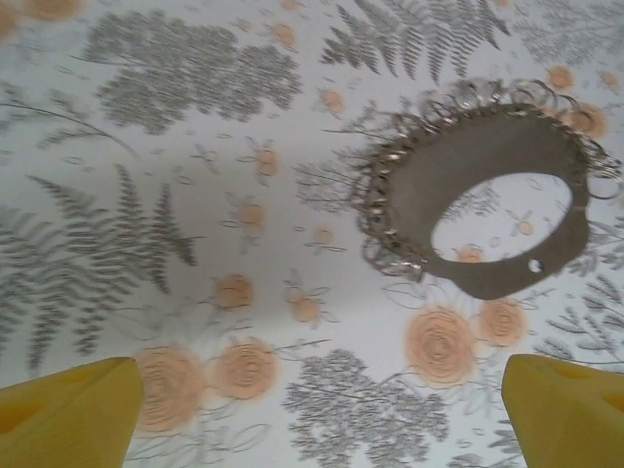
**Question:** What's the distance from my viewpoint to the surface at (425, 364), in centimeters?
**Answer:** Estimated at 20.7 centimeters.

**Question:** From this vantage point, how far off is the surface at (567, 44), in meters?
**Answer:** Around 0.300 meters.

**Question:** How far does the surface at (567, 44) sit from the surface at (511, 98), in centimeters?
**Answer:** Best guess: 8.4 centimeters.

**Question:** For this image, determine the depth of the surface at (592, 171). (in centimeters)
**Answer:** Somewhere near 26.5 centimeters.

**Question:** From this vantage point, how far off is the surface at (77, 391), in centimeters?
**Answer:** That's 7.4 centimeters.

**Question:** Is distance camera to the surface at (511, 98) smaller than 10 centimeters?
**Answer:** No

